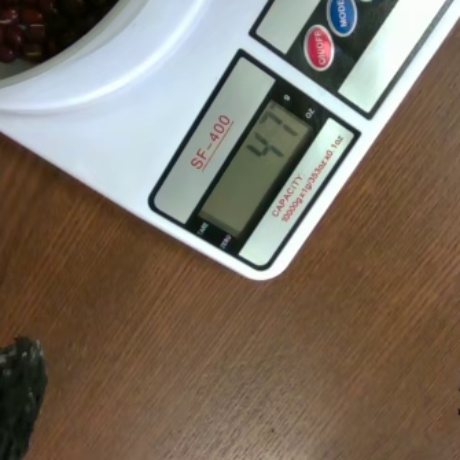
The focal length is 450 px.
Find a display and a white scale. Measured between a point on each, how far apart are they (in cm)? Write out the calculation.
Display: at (280, 132), depth ≈ 16.9 cm
White scale: at (216, 117), depth ≈ 16.5 cm
Difference across the image ≈ 2.5 cm
Depth difference = 16.9 − 16.5 = 0.4 cm
Total distance = √(difference across the image² + depth difference²) = √(2.5² + 0.4²) = 2.5 cm
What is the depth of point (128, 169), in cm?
16.8
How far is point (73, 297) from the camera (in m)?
0.203
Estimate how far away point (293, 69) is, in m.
0.164
